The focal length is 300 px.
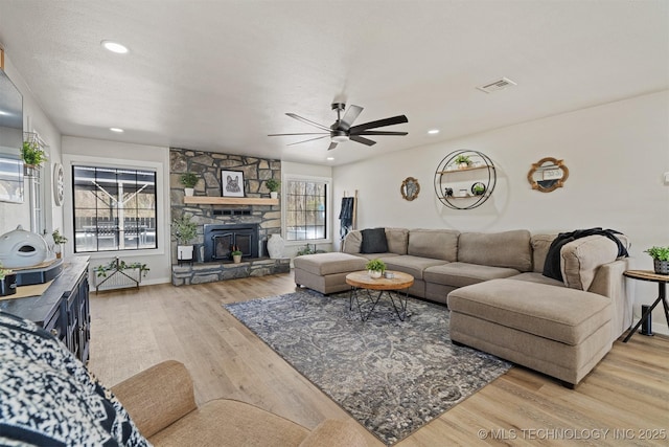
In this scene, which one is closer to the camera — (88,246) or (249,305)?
(249,305)

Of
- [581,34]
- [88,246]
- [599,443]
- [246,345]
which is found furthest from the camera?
[88,246]

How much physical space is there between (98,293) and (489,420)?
212 inches

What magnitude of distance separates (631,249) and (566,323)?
6.59 ft

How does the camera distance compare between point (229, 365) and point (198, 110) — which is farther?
point (198, 110)

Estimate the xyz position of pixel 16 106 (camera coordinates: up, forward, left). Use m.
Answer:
(0.81, 2.10, 2.21)

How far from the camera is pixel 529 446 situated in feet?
5.35

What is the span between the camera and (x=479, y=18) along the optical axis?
1876 mm

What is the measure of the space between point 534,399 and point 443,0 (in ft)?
8.42

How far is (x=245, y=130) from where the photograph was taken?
4324 millimetres

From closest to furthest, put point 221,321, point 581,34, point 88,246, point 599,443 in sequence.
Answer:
1. point 599,443
2. point 581,34
3. point 221,321
4. point 88,246

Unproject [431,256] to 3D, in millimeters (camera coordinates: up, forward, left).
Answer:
(-538, 4863, -1556)

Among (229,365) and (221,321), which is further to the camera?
(221,321)

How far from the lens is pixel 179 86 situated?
2.82 metres

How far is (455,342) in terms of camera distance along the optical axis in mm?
2826

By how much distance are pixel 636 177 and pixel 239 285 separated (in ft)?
18.0

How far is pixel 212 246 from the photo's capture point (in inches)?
230

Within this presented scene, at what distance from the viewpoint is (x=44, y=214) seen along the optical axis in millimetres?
3477

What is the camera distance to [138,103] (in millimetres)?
3230

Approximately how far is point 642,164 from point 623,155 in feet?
0.63

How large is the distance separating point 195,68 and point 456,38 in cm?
202

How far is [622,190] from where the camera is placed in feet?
10.9

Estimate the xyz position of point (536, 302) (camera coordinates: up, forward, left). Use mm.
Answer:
(-618, 2381, -1594)
